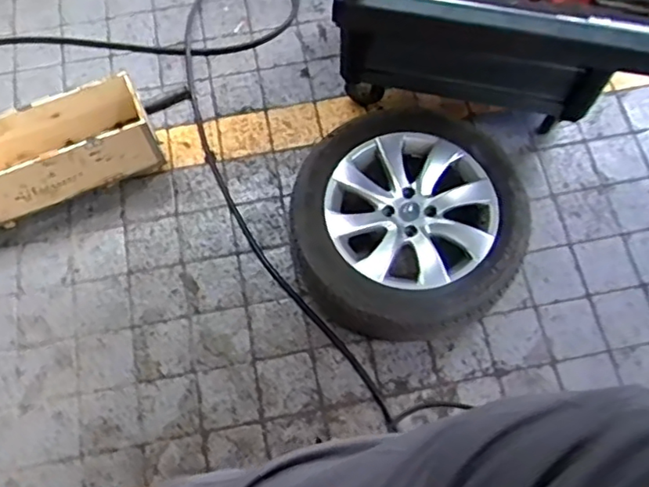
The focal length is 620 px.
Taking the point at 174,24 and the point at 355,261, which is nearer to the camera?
the point at 355,261

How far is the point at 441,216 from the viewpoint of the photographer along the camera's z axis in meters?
1.563

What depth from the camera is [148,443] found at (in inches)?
60.70

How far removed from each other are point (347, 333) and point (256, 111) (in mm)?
741

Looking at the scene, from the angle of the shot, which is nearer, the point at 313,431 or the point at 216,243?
the point at 313,431

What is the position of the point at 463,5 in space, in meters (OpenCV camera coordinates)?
(0.216, -0.368, 0.954)

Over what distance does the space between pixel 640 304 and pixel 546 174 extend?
0.433 m

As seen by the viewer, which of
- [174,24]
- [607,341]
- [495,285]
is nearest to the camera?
[495,285]

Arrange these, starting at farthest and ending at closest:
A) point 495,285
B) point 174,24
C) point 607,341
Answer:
point 174,24 → point 607,341 → point 495,285

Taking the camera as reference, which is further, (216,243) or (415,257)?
(216,243)

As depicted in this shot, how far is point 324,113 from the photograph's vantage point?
1.895 meters

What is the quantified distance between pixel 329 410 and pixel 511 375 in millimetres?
480

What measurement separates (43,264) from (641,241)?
169.5 cm

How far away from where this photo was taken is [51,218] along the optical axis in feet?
5.862

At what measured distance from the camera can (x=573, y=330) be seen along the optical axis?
5.373ft

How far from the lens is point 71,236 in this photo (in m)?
1.765

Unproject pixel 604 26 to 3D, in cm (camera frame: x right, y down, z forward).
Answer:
(42.1, -32.7, 92.6)

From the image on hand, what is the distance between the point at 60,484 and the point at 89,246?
0.631 metres

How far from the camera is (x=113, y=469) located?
1.522 m

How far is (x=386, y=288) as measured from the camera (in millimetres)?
1472

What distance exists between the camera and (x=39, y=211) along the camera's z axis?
1.783m

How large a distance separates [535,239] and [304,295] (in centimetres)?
66.7

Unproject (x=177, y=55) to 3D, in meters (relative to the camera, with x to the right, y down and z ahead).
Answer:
(-0.464, -0.593, 1.942)
